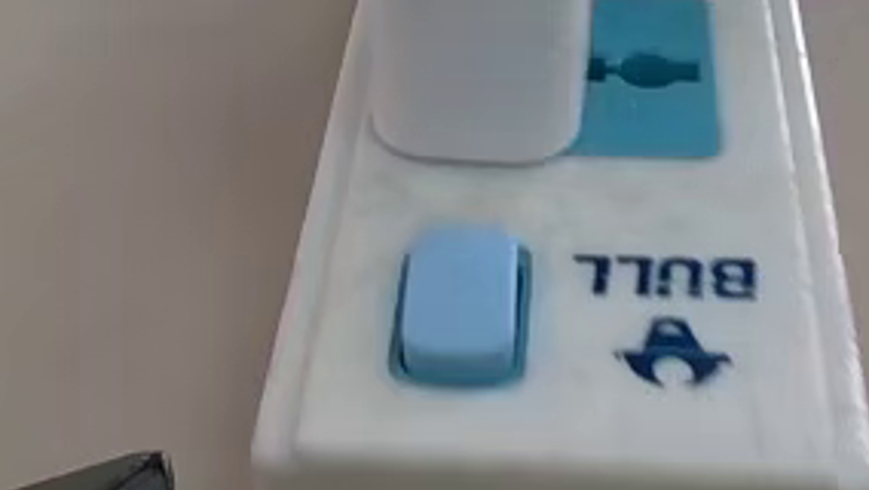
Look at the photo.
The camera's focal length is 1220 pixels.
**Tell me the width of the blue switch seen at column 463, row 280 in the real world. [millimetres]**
12 millimetres

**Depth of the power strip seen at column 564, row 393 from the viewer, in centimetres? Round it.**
11 centimetres

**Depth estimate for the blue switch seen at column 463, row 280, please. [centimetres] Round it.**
12 centimetres

